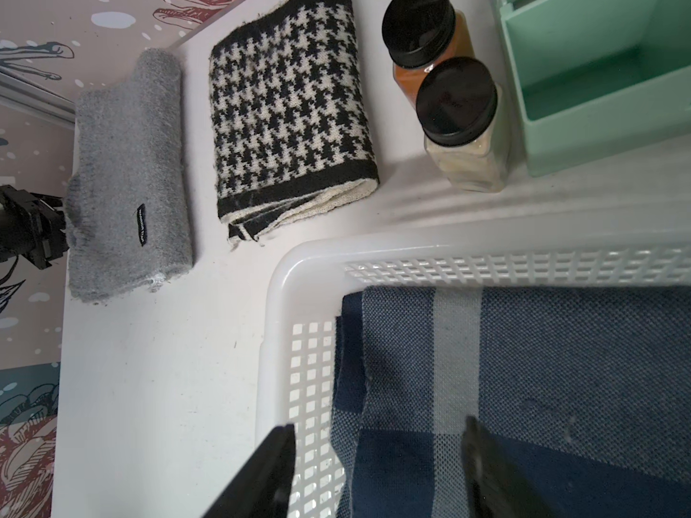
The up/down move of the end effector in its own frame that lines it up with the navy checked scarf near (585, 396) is 2.5 in down.
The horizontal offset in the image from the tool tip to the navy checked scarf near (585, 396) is 4.8 in to the right.
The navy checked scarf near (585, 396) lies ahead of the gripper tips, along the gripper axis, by 2.8 in.
